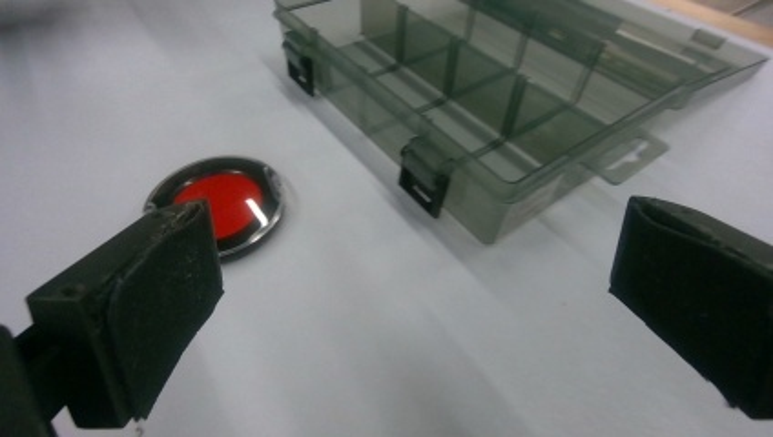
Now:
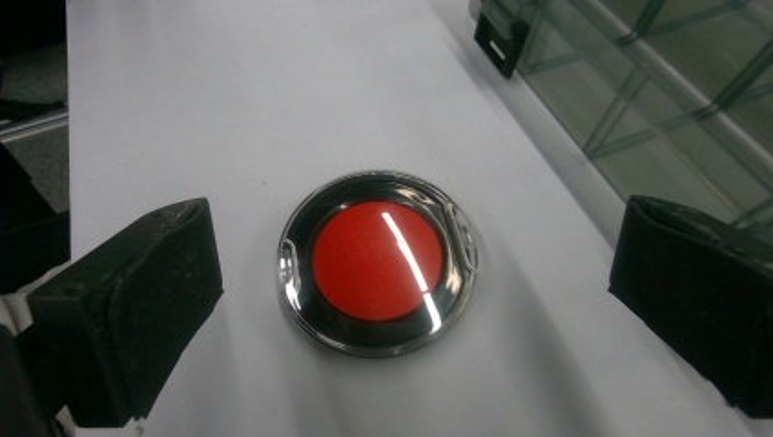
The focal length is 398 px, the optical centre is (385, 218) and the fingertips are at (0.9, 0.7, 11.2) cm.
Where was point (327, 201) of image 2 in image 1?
[181, 178]
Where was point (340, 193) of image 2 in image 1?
[190, 173]
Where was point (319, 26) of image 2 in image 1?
[178, 80]
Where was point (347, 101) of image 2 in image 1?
[198, 123]
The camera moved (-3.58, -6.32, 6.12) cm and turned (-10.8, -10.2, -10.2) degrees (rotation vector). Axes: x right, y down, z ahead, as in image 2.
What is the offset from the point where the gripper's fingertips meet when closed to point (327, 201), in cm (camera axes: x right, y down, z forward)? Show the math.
Match in image 1: (181, 178)
Lens distortion: small
Corrected for the turn = (181, 178) rotated by (10.8, 10.2, 10.2) degrees = (273, 77)
Disparity in y = 77 - 201 = -124 px
Pixels from centre = 77 - 218 = -141 px
Depth = (focal length × move down - pixels from centre × move ahead) / disparity = (398 × (-6.32) - (-141) × 6.12) / (-124) = (-2515.36 - (-862.92)) / (-124) = -1652.44 / (-124) = 13.3 cm
Right of the camera = (x - centre x) × depth / focal length = (327 - 385) × 13.3 / 398 = -1.9 cm
Down from the camera = (y - centre y) × depth / focal length = (201 - 218) × 13.3 / 398 = -0.6 cm
Offset = (right, down, depth) - fingertips = (-1.9, -0.6, 13.3) - (0.9, 0.7, 11.2) = (-2.8, -1.3, 2.1) cm
Between the fingers? no
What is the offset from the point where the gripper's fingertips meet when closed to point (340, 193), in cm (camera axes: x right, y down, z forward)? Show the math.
Match in image 1: (190, 173)
Lens distortion: small
Corrected for the turn = (190, 173) rotated by (10.8, 10.2, 10.2) degrees = (282, 73)
Disparity in y = 73 - 193 = -120 px
Pixels from centre = 73 - 218 = -145 px
Depth = (focal length × move down - pixels from centre × move ahead) / disparity = (398 × (-6.32) - (-145) × 6.12) / (-120) = (-2515.36 - (-887.4)) / (-120) = -1627.96 / (-120) = 13.6 cm
Right of the camera = (x - centre x) × depth / focal length = (340 - 385) × 13.6 / 398 = -1.5 cm
Down from the camera = (y - centre y) × depth / focal length = (193 - 218) × 13.6 / 398 = -0.9 cm
Offset = (right, down, depth) - fingertips = (-1.5, -0.9, 13.6) - (0.9, 0.7, 11.2) = (-2.4, -1.6, 2.4) cm
Between the fingers? no
